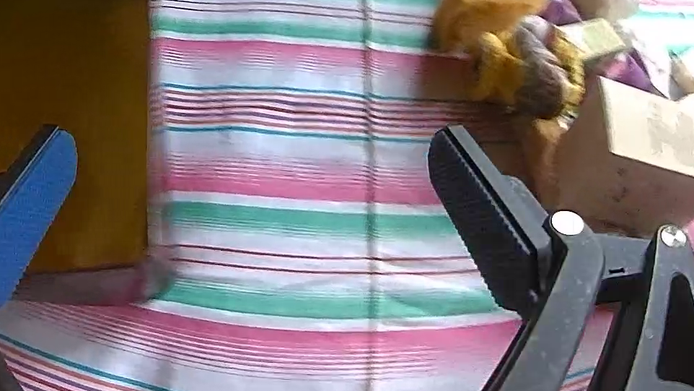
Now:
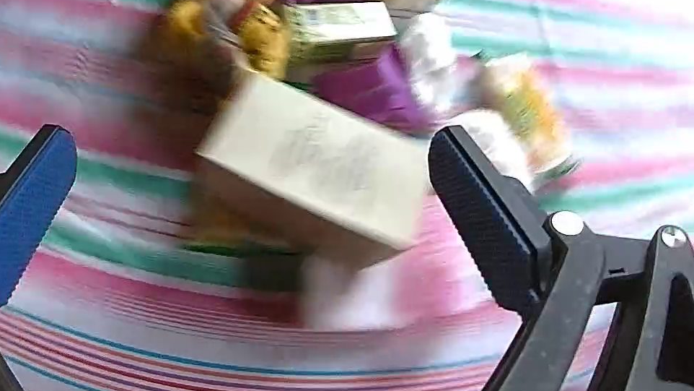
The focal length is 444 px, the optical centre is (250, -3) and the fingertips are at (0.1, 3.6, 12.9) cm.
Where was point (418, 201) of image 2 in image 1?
out of view
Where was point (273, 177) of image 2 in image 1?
[655, 155]
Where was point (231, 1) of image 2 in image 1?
[539, 24]
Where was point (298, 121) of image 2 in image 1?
[646, 112]
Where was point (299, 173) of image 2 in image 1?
[665, 148]
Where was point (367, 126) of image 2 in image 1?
[677, 107]
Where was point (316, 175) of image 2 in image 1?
[673, 148]
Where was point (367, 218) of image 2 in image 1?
out of view
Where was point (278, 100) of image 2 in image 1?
[626, 97]
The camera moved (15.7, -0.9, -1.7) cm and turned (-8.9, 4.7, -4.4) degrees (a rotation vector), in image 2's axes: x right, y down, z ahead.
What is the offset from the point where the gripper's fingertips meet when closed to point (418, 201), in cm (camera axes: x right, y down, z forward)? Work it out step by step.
Match in image 1: out of view, so can't triangulate
Estimated depth: about 16.5 cm
Right of the camera: about 7.2 cm
Down from the camera: about 8.7 cm
From the fingertips = (right, down, depth) - fingertips = (7.2, 8.7, 16.5) - (0.1, 3.6, 12.9) = (7.1, 5.1, 3.6) cm
Between the fingers? no
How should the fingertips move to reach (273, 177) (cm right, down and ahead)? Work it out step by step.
Match in image 1: (655, 155)
Lens distortion: too large to triangulate
Estimated depth: about 17.0 cm
Right of the camera: about 0.9 cm
Down from the camera: about 7.3 cm
From the fingertips = (right, down, depth) - fingertips = (0.9, 7.3, 17.0) - (0.1, 3.6, 12.9) = (0.8, 3.7, 4.1) cm
Between the fingers? no
